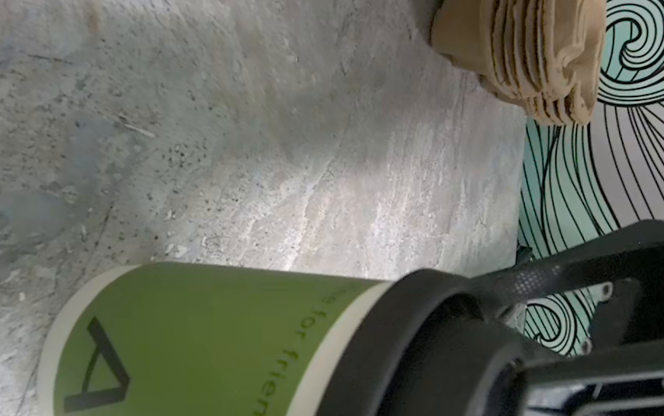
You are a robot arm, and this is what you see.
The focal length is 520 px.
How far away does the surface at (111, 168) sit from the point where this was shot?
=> 6.4 inches
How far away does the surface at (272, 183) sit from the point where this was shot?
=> 9.1 inches
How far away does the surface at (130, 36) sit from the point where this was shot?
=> 6.6 inches
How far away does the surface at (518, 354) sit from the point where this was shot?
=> 4.1 inches
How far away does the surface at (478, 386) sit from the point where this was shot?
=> 3.6 inches
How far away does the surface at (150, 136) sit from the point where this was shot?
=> 6.9 inches
